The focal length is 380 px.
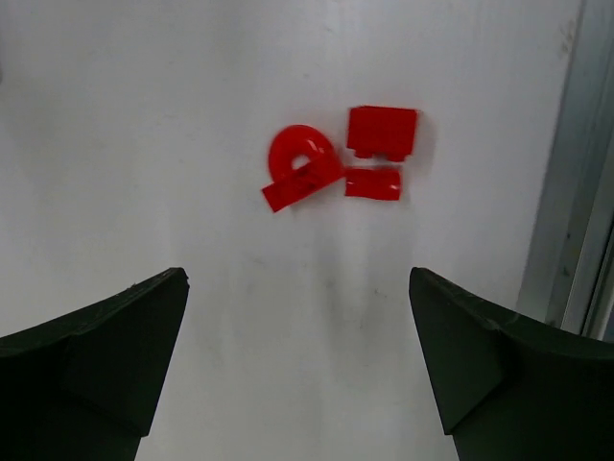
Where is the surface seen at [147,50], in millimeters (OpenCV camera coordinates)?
(-101, -115, 230)

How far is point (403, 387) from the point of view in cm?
25.1

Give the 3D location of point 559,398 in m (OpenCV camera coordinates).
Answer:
(0.041, 0.027, 0.061)

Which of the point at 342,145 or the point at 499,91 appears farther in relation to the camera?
the point at 342,145

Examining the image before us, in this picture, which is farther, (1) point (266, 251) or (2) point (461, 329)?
(1) point (266, 251)

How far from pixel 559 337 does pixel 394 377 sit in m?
0.188

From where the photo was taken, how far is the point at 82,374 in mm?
85

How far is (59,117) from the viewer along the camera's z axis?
27.2 centimetres

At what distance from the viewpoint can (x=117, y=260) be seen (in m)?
0.302

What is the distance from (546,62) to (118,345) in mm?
203

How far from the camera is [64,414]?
7.9 centimetres

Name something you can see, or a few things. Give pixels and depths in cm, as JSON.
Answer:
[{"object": "table", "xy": [145, 143], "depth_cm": 25.4}]

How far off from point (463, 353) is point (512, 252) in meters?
0.123

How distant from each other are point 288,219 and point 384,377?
0.125 m

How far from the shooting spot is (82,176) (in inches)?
11.16

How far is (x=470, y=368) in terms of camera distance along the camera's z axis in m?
0.095

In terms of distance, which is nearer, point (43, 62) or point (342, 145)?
point (342, 145)

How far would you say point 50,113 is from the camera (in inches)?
10.77
